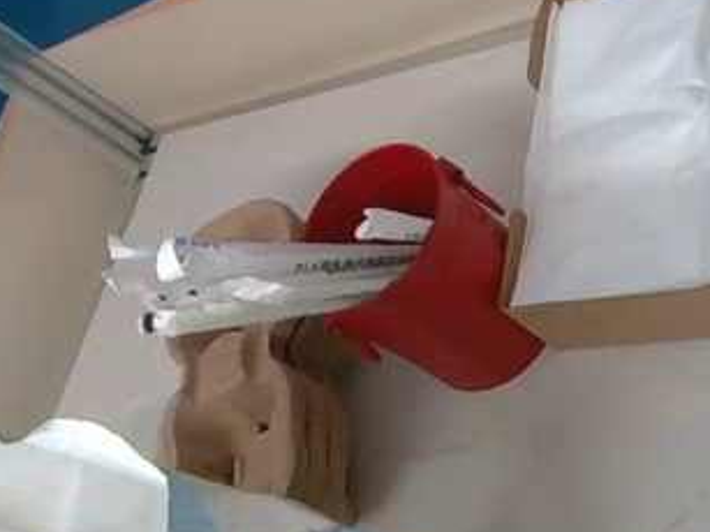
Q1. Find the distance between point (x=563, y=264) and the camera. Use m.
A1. 0.454 meters

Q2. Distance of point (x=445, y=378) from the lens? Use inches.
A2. 20.4 inches

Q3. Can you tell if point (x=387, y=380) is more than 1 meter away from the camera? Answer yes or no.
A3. no

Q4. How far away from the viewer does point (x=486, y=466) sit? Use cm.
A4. 49.1 centimeters

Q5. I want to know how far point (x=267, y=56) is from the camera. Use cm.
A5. 79.0 centimeters

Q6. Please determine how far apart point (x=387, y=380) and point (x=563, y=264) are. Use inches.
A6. 6.2 inches

